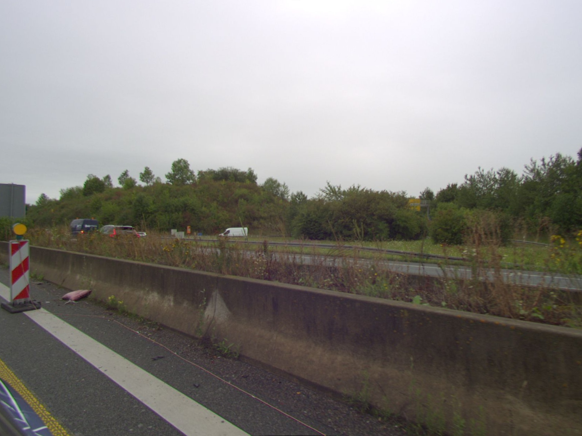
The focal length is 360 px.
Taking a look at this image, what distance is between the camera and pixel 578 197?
44631mm

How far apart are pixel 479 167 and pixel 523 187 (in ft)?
44.2

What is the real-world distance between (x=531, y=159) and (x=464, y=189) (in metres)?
21.0

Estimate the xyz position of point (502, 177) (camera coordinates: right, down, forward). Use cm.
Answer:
(3993, -713, 6425)

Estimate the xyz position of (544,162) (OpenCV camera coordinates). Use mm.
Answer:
(37842, -7786, 50992)

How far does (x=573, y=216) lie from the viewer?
43.3 m

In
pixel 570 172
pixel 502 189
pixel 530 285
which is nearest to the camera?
pixel 530 285

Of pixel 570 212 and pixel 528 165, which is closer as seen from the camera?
pixel 570 212

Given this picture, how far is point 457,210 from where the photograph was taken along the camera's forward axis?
3654 cm

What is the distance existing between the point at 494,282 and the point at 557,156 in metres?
50.9

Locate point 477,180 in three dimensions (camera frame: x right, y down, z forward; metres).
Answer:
(37.73, -7.11, 68.78)

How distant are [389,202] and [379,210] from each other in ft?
12.2

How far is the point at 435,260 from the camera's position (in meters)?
20.5

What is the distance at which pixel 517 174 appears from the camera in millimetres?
62142

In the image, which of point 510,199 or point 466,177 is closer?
point 510,199

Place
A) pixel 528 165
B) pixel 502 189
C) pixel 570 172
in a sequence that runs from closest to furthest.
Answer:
pixel 570 172, pixel 528 165, pixel 502 189

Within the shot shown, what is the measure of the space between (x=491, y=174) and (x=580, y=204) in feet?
94.8

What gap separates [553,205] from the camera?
47.0m

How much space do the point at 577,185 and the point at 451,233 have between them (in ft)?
78.5

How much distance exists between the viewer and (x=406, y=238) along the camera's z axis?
42.5 metres

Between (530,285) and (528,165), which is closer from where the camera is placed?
(530,285)

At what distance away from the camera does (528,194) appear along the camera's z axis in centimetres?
5309

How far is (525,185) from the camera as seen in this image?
54163mm
